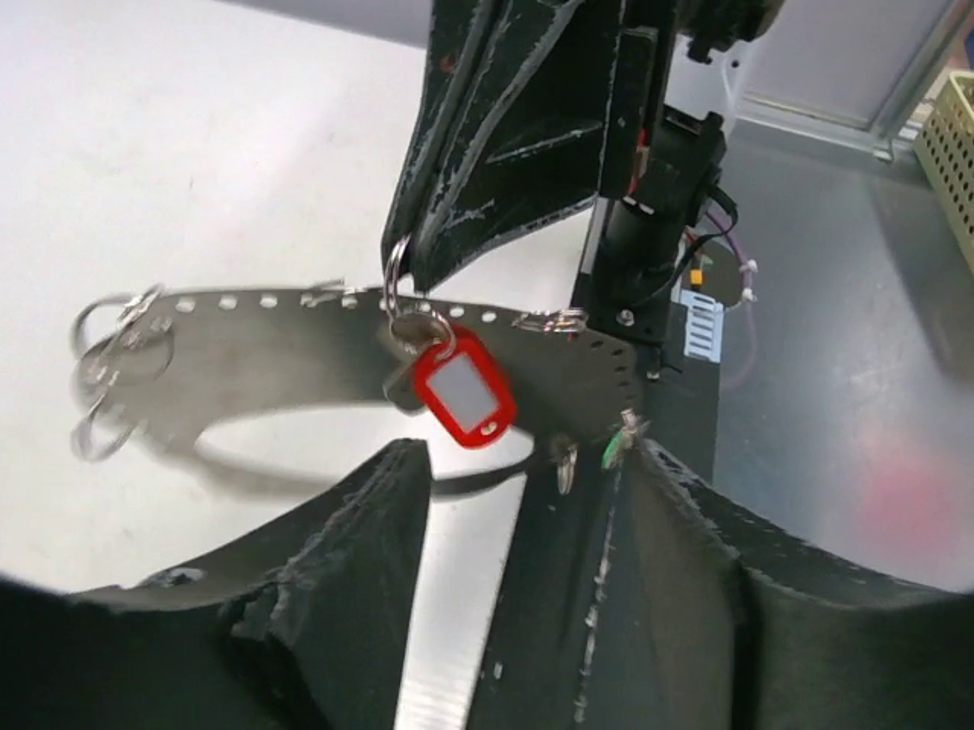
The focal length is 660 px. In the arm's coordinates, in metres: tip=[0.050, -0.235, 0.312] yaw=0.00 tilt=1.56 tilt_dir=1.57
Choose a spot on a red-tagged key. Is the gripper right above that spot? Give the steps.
Red-tagged key: pixel (463, 393)
Where the gripper would land: (453, 719)
Offset right in the image ≈ -0.016 m
Offset up in the image ≈ 0.023 m
Image right, in the arm's axes = (cos(yaw), sin(yaw)) = (cos(0.00), sin(0.00)) = (1.000, 0.000)
Image up, in the arm's axes = (-sin(yaw), cos(yaw)) = (0.000, 1.000)
Move = offset right × image right + offset up × image up = -0.016 × (1.000, 0.000) + 0.023 × (0.000, 1.000) = (-0.016, 0.023) m
New position = tip + move = (0.050, -0.235) + (-0.016, 0.023) = (0.034, -0.212) m
Length of the move = √((-0.016)² + 0.023²) = 0.028 m
Lined up (within 0.02 m)? 0.028 ≥ 0.02, so no
